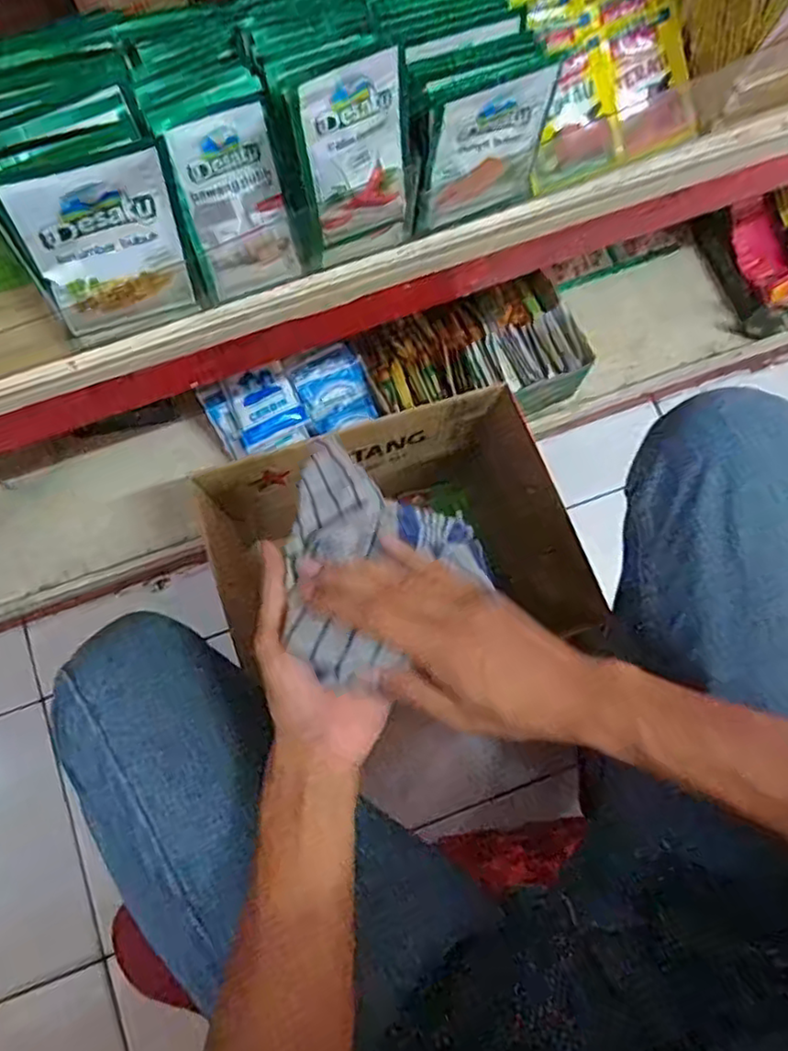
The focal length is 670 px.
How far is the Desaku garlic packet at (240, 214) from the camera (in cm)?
39.2
